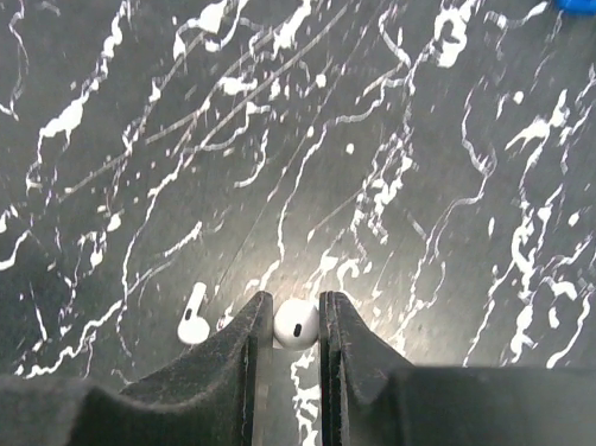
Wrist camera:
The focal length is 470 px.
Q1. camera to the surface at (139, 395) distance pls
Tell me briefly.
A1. 3.8 cm.

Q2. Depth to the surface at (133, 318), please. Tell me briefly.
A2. Roughly 26.0 cm from the viewpoint.

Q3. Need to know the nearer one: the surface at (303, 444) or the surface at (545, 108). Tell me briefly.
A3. That's the surface at (303, 444).

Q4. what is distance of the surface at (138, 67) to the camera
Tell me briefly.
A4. It's 29.5 cm away.

